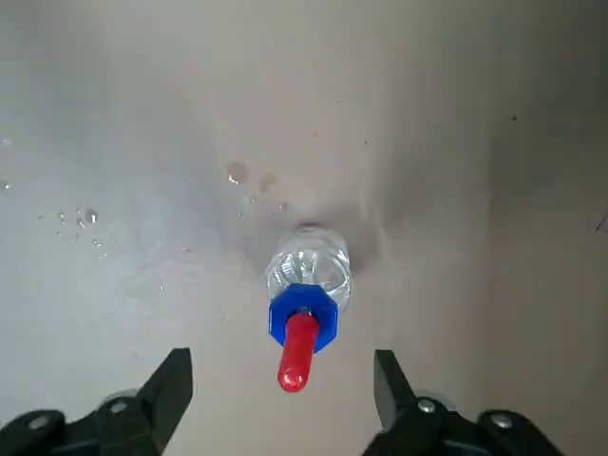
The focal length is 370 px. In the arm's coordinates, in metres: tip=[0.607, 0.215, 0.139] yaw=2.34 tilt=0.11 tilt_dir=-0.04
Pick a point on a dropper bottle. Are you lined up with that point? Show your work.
Dropper bottle: pixel (306, 294)
Going straight down, the gripper lands at: (285, 358)
Gap right in the image ~ 0.008 m
Gap up in the image ~ 0.016 m
Image right, in the arm's axes = (cos(yaw), sin(yaw)) = (cos(2.34), sin(2.34)) = (-0.696, 0.718)
Image up, in the arm's axes = (-sin(yaw), cos(yaw)) = (-0.718, -0.696)
Move = gap right * image right + gap up * image up = 0.008 * (-0.696, 0.718) + 0.016 * (-0.718, -0.696) = (-0.017, -0.005) m
Target = tip + move = (0.607, 0.215) + (-0.017, -0.005) = (0.590, 0.210) m
Distance to move = sqrt((-0.017)**2 + (-0.005)**2) = 0.018 m
Lined up (within 0.02 m)? 0.018 < 0.02, so yes
